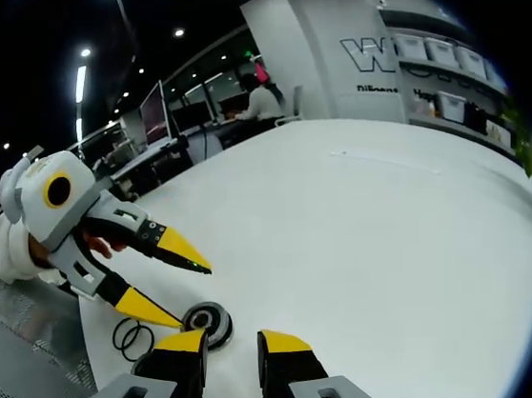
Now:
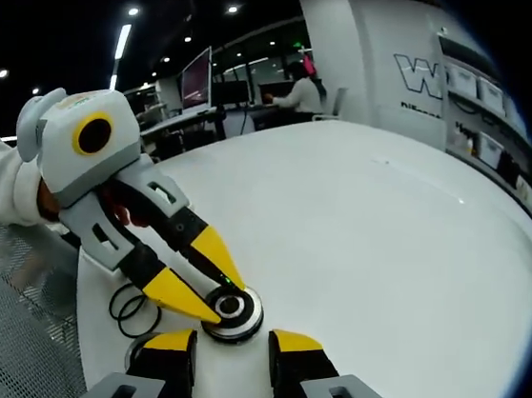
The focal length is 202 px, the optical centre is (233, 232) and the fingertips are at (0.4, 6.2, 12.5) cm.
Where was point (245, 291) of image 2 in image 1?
[212, 305]
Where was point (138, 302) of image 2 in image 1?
[135, 331]
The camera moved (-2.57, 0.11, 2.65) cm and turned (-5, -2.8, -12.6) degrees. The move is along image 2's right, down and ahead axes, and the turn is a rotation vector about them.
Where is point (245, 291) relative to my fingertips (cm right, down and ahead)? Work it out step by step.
Match in image 1: (212, 305)
Lens distortion: small
Without the rotation = (212, 305) rotated by (5, 2.8, 12.6) degrees = (209, 280)
Disparity in x = 209 - 245 = -36 px
Pixels from centre = 209 - 233 = -24 px
Depth = (focal length * move right - pixels from centre * move ahead) / disparity = (202 * (-2.57) - (-24) * 2.65) / (-36) = (-519.14 - (-63.6)) / (-36) = -455.54 / (-36) = 12.7 cm
Right of the camera = (x - centre x) * depth / focal length = (245 - 233) * 12.7 / 202 = 0.8 cm
Down from the camera = (y - centre y) * depth / focal length = (291 - 232) * 12.7 / 202 = 3.7 cm
From the fingertips = (right, down, depth) - fingertips = (0.8, 3.7, 12.7) - (0.4, 6.2, 12.5) = (0.4, -2.5, 0.2) cm
Between the fingers? no
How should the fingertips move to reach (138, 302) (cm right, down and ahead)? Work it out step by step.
Match in image 1: (135, 331)
Lens distortion: too large to triangulate
Estimated depth: about 16.1 cm
Right of the camera: about -8.6 cm
Down from the camera: about 6.4 cm
From the fingertips = (right, down, depth) - fingertips = (-8.6, 6.4, 16.1) - (0.4, 6.2, 12.5) = (-9.0, 0.2, 3.6) cm
Between the fingers? no
